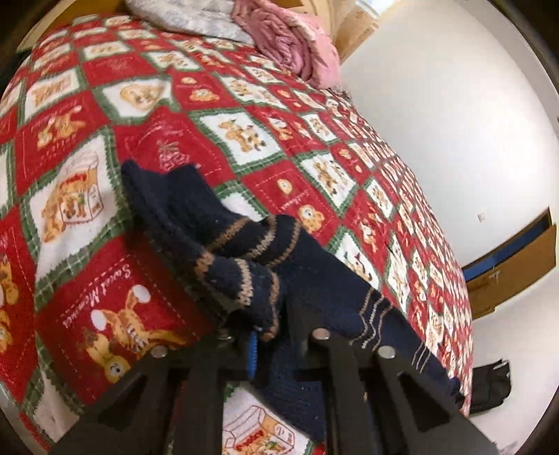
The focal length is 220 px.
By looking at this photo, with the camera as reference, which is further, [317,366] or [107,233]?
[107,233]

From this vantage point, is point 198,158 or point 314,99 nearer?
point 198,158

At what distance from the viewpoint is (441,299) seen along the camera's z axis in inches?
15.95

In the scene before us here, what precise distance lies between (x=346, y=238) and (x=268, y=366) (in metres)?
0.172

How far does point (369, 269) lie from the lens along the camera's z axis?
9.38 inches

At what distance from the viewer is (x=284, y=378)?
106mm

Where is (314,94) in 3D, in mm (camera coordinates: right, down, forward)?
(120, -419, 513)

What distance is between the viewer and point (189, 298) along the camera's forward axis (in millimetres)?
111

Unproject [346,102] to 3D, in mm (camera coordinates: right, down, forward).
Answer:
(430, -803, 1018)

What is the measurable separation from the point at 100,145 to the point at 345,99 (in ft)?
4.474

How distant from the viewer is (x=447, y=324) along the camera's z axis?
379 millimetres

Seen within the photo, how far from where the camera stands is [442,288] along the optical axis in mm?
444

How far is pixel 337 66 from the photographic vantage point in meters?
0.732

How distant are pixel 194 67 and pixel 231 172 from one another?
232 mm

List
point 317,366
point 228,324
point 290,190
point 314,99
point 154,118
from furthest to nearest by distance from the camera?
1. point 314,99
2. point 290,190
3. point 154,118
4. point 228,324
5. point 317,366

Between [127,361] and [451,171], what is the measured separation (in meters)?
2.394

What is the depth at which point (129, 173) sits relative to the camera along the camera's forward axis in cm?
9.1

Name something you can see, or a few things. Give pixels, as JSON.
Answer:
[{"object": "dark bag", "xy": [489, 388]}, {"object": "folded pink quilt", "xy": [293, 42]}]
